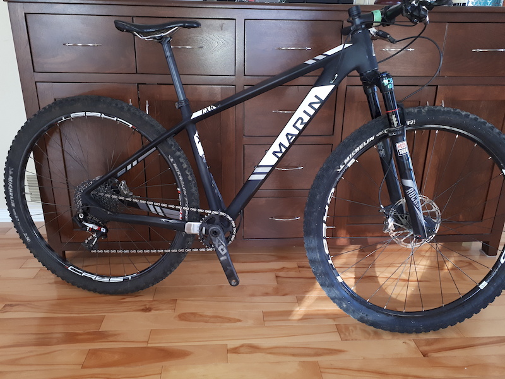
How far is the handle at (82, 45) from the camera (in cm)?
138.7
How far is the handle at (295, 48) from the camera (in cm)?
144.1
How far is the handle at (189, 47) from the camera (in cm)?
141.3
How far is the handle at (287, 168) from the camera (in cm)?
158.7
